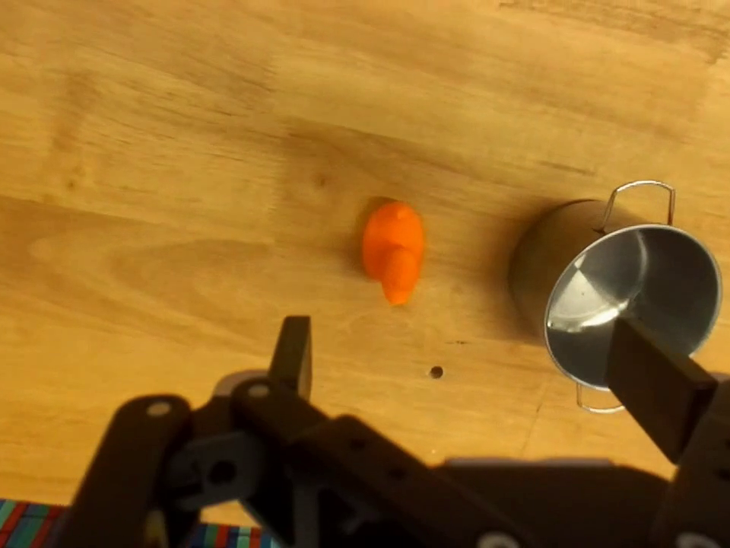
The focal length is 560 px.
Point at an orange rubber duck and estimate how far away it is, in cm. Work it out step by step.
Pixel: (395, 229)
Opposite edges: (393, 202), (393, 304)
Apparent size = 304 - 202 = 102 px
Physical size ≈ 5.9 cm
Distance from the camera = focal length * physical size / apparent size = 560 * 5.9 / 102 = 32.4 cm
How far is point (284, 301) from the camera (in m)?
0.35
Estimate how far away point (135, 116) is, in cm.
30.6
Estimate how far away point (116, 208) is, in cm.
32.2
